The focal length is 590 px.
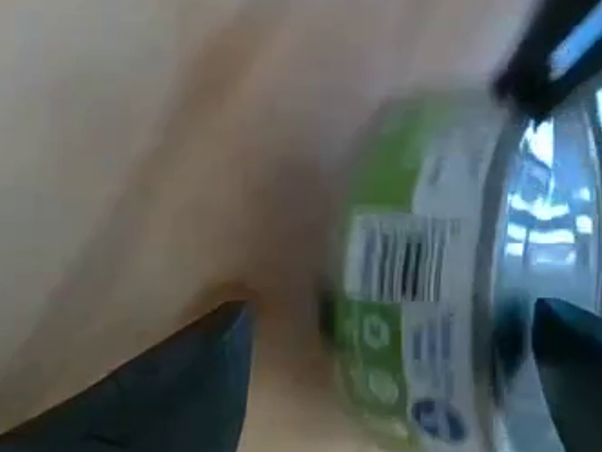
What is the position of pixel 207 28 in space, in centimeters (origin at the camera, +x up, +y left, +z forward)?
(4.5, 2.1, 13.5)

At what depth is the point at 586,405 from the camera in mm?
84

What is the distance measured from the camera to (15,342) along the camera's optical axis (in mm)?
97

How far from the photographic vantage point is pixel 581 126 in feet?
0.391

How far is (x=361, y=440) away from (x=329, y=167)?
68 mm

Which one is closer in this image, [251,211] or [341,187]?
[251,211]

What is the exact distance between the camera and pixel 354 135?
0.526 ft

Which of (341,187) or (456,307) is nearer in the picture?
(456,307)

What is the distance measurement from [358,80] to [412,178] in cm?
7.1

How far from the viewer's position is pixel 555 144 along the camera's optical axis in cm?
11.0

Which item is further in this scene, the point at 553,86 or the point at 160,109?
the point at 160,109

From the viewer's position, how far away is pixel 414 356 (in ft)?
0.324

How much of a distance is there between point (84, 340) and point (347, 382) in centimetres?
4.8

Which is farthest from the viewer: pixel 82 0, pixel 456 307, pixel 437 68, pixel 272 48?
pixel 437 68

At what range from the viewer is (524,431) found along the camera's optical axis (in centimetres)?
10.3

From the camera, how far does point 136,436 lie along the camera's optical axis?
0.205 feet

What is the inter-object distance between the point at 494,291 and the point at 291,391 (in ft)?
0.187

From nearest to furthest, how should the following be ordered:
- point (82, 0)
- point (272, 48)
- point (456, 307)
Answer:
point (456, 307)
point (82, 0)
point (272, 48)

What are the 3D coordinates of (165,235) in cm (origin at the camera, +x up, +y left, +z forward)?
(-0.2, 2.6, 11.8)

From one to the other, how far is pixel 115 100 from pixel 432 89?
110 millimetres

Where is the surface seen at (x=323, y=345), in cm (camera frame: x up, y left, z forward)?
(-2.8, -0.6, 13.9)

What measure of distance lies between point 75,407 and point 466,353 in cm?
5.8

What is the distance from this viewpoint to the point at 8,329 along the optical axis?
9.7 cm
